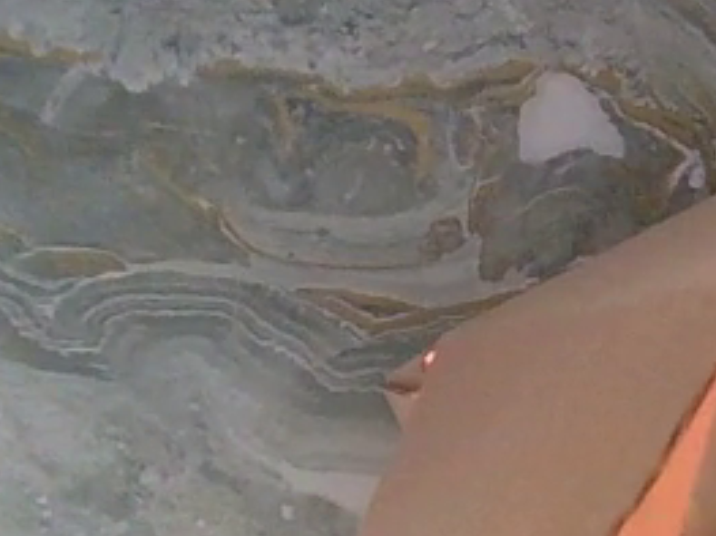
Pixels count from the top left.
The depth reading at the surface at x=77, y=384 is 18.9 cm.
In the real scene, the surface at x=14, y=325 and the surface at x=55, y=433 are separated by 2.0 cm, point to point.
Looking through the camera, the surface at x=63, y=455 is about 18.8 cm away.
